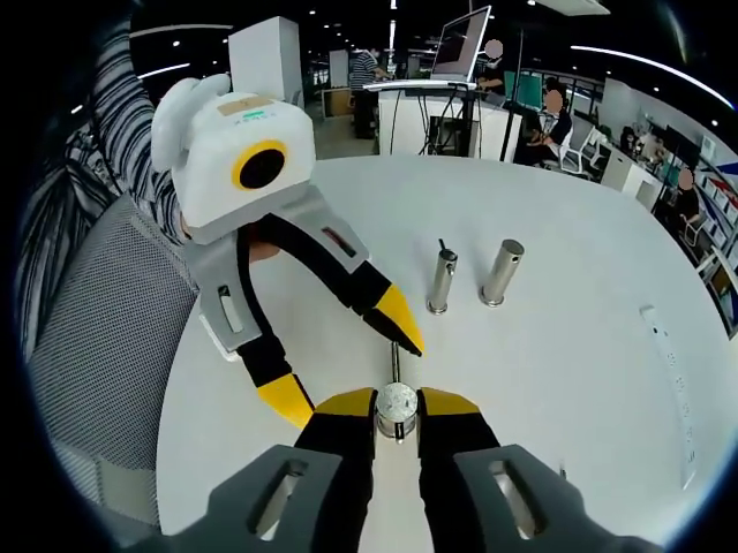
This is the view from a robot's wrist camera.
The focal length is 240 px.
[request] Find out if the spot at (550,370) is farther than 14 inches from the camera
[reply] no
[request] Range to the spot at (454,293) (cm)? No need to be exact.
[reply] 22 centimeters
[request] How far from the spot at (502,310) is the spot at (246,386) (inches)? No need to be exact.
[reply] 9 inches
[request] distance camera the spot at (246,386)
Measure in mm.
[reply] 162 millimeters
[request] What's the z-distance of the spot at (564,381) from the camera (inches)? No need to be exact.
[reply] 6 inches
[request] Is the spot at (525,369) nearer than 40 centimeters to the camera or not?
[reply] yes
